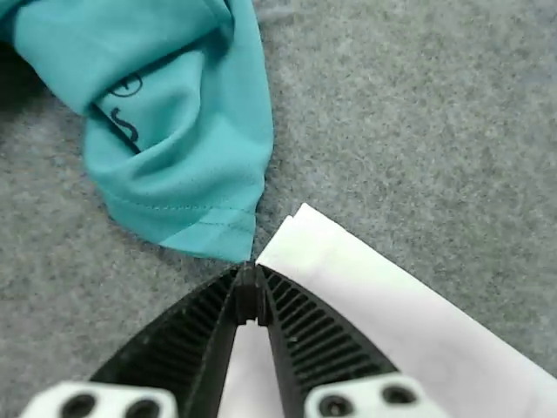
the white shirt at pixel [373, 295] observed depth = 15 cm
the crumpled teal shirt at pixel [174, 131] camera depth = 13 cm
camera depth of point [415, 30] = 18 cm
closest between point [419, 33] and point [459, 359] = point [459, 359]
